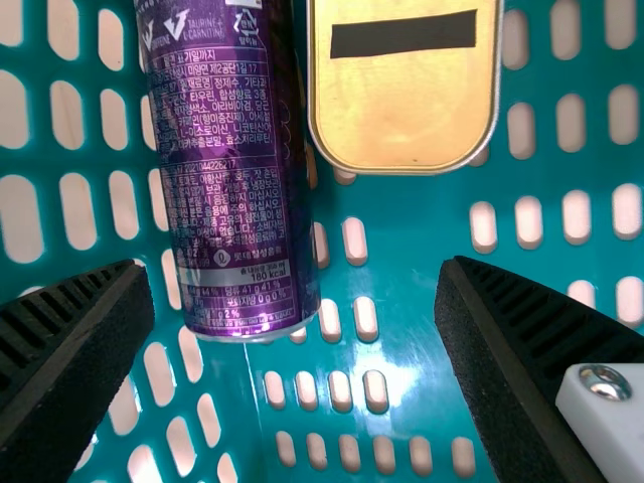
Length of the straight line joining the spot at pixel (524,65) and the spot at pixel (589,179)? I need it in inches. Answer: 2.0
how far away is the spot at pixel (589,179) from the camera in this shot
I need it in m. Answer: 0.155
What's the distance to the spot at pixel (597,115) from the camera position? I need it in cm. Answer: 15.0
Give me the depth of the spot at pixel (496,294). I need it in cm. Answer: 9.7
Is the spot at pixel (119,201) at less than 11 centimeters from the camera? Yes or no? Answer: no
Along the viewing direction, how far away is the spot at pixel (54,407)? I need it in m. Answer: 0.071
